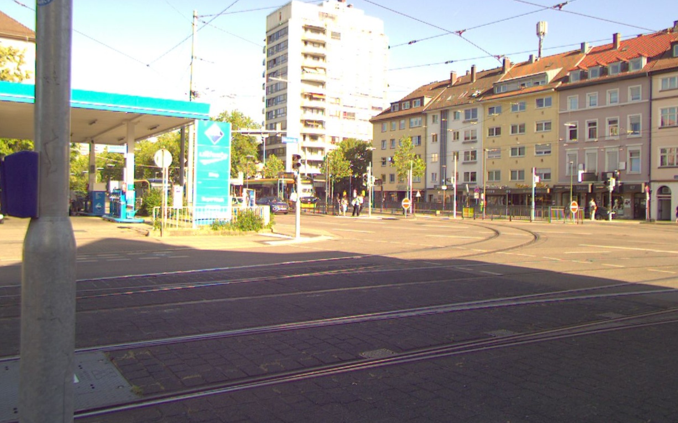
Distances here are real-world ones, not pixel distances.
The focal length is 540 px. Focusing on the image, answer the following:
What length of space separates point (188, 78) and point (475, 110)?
2036 inches

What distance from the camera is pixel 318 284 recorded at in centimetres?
823

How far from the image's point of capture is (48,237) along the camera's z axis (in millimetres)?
14880

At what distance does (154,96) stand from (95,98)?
94.0 inches

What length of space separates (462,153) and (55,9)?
7890 centimetres

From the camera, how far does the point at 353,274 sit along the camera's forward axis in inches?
365

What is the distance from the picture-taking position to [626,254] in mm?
13998

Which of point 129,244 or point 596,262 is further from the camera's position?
point 129,244

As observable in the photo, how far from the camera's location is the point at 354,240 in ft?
55.5

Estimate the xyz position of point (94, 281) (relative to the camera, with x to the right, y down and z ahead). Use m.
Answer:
(-3.72, 1.02, 7.99)

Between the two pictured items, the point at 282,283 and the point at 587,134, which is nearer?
the point at 282,283

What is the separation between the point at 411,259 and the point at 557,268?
108 inches

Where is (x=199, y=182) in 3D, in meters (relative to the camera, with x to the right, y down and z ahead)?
(-5.09, -1.01, 19.29)

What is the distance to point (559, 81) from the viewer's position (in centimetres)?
6502

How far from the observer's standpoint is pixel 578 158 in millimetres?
63808

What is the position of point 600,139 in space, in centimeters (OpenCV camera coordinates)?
(2801, -748, 6174)

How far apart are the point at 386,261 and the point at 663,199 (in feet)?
190

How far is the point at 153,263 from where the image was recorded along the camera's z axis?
1014 cm

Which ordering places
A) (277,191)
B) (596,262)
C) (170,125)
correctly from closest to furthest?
(596,262) < (170,125) < (277,191)

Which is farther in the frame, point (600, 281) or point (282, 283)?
point (600, 281)

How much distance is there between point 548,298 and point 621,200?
58.8 meters

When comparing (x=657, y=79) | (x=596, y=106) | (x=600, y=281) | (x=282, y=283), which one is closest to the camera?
(x=282, y=283)

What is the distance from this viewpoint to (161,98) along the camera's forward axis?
22.4 meters
